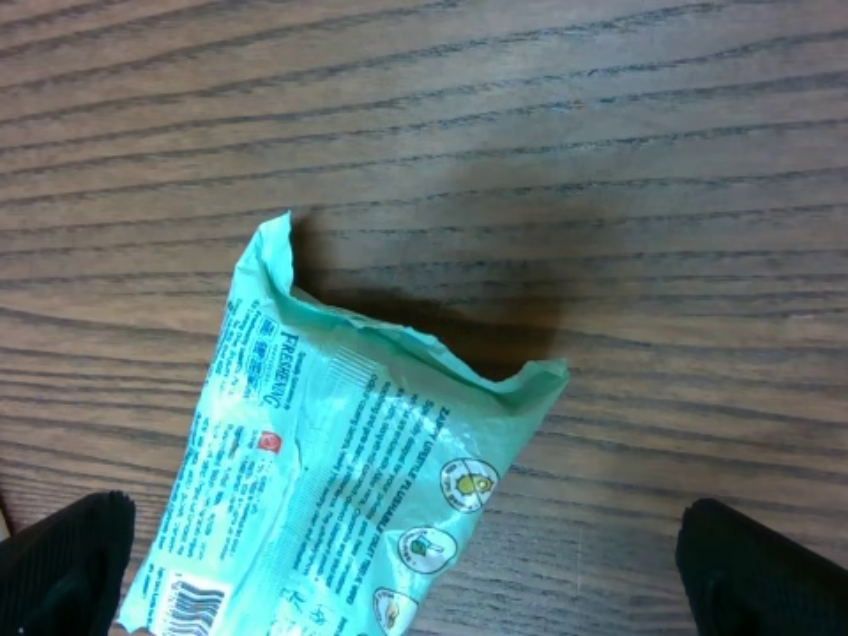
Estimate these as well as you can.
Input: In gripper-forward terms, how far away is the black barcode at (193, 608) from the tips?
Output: Approximately 30 mm.
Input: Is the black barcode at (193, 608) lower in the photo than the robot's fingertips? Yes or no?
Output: Yes.
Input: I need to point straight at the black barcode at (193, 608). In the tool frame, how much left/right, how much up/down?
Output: Left 56 mm, down 59 mm.
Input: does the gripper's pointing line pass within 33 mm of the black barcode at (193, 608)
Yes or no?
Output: no
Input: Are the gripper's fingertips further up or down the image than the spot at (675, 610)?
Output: Up.
